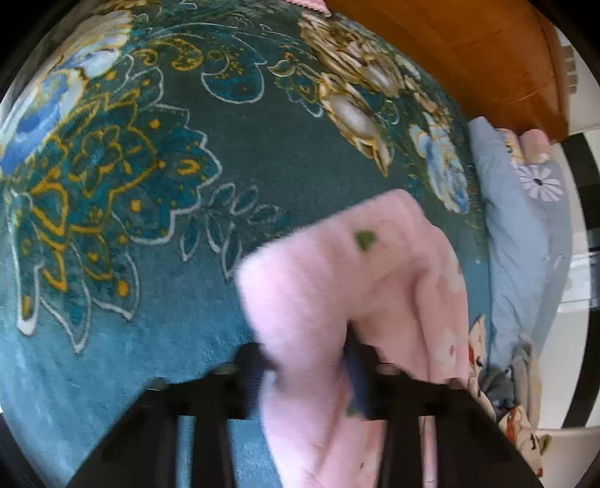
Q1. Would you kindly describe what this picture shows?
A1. A black gripper is positioned at a soft pink cloth on a teal surface with a floral pattern, with pale blue pillows and other fabrics off to the right.

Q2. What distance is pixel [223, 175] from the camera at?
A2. 0.127 meters.

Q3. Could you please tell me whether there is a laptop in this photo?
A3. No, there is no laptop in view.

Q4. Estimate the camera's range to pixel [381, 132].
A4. 0.229 meters.

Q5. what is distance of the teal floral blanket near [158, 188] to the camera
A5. 0.104 meters.

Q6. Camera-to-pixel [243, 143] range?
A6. 0.136 meters.

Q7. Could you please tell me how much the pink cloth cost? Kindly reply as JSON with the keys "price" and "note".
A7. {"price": null, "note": "The photo does not show what the pink cloth cost, so I can't tell."}

